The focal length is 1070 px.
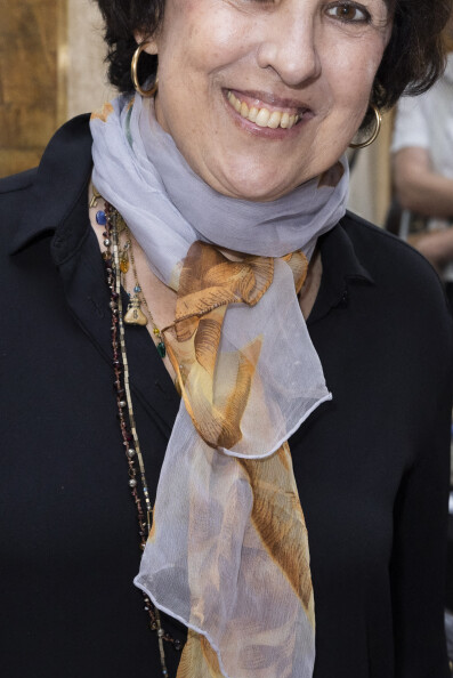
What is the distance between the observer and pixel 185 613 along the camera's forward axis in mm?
1313

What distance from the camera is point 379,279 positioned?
158 cm

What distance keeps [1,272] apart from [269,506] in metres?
0.45

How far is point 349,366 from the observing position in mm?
1488

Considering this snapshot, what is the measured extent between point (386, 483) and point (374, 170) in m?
2.72

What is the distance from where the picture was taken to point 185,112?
1339 mm

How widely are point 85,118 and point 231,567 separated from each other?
0.67 m

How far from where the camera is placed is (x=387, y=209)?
4.29 metres

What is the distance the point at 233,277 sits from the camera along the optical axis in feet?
4.64

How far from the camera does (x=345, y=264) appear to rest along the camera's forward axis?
60.0 inches

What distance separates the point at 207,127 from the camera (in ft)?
4.36

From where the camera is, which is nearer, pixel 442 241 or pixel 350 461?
pixel 350 461

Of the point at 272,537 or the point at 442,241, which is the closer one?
the point at 272,537

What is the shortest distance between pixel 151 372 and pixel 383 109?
587 millimetres

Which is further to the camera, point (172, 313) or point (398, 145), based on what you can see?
point (398, 145)

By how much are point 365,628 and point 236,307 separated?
1.50 ft

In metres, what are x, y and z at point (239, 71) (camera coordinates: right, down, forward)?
(0.02, -0.33, 1.29)

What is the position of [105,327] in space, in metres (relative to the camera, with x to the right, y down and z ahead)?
(-0.15, -0.02, 1.35)

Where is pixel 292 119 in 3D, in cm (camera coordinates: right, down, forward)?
(8, -27, 132)

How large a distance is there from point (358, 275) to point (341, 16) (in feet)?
1.22

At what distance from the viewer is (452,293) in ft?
12.4
